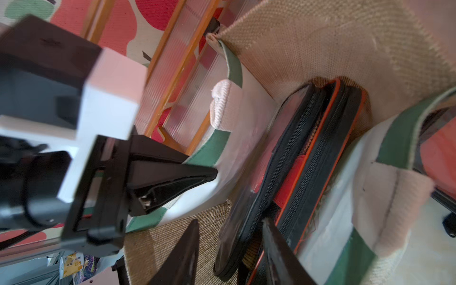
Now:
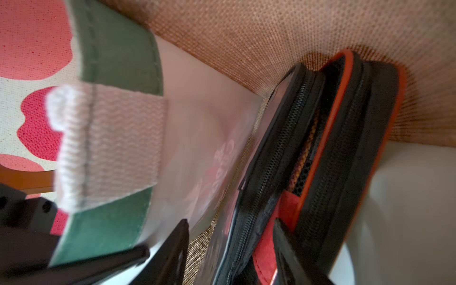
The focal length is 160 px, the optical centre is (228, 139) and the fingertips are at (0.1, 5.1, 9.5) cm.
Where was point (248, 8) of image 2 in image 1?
[283, 50]
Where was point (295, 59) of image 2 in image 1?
[304, 78]
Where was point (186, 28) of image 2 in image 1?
[251, 58]
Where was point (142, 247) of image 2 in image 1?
[215, 169]
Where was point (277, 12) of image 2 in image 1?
[297, 53]
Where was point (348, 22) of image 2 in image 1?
[334, 63]
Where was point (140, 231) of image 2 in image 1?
[218, 157]
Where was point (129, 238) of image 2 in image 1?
[214, 158]
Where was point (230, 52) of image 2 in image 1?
[267, 70]
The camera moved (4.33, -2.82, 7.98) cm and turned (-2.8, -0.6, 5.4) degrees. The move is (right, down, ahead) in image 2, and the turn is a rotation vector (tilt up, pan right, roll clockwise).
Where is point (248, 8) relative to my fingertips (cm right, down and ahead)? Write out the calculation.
Match in image 1: (283, 50)
Lens distortion: small, but non-square pixels can throw off triangulation
Depth by eye ≈ 8.1 cm
Right of the camera ≈ 1.0 cm
Down from the camera ≈ -6.2 cm
From the fingertips = (right, down, depth) - fingertips = (1.0, -6.2, 8.1) - (0.1, 5.1, 9.5) = (0.9, -11.3, -1.4) cm
Between the fingers? no
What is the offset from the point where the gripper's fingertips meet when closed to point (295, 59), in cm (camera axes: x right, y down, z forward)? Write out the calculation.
Match in image 1: (304, 78)
Lens distortion: small
With the camera's turn undone = (304, 78) rotated by (2.8, 0.6, -5.4) degrees = (301, 61)
Shift in x = 301 - 295 = 6 px, too small to triangulate
Depth by eye ≈ 11.7 cm
Right of the camera ≈ 4.9 cm
Down from the camera ≈ -5.4 cm
From the fingertips = (right, down, depth) - fingertips = (4.9, -5.4, 11.7) - (0.1, 5.1, 9.5) = (4.8, -10.5, 2.2) cm
Between the fingers? no
